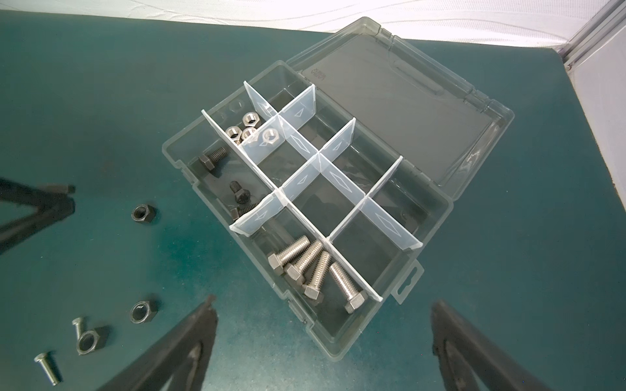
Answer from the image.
x, y, z in mm of the thin screw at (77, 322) relative to the camera (x right, y down, z forward)? -> (-272, 138, 244)
How is the grey nut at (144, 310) positioned relative to the gripper's fingertips? Answer with x, y, z in mm, where the camera axes are x right, y down, z forward. -> (-199, 78, 154)
